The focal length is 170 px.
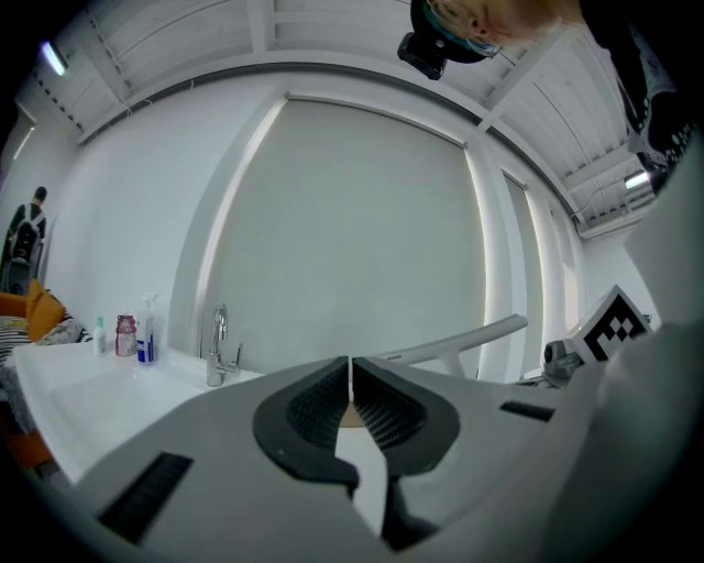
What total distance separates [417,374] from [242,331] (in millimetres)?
770

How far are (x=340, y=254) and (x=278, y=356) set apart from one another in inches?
20.98

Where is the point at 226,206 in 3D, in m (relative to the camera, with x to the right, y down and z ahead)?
(-0.624, -0.366, 0.674)

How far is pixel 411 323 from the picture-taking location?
782 millimetres

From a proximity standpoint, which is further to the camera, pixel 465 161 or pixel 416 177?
pixel 465 161

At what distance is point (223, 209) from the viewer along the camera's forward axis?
669mm

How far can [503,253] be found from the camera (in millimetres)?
837

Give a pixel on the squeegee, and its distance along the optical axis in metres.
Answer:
[462, 343], 0.174 metres

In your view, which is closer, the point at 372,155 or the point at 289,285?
the point at 289,285

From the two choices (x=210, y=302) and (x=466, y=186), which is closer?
(x=210, y=302)

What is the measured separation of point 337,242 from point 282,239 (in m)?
0.253

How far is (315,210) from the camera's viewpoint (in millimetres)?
759

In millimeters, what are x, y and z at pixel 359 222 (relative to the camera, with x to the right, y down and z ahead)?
(38, -280, 793)

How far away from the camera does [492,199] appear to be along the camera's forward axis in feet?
2.975

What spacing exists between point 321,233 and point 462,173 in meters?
1.212

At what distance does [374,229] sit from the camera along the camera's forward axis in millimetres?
805

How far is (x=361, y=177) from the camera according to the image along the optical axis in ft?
2.729

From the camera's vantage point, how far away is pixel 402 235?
2.726 ft
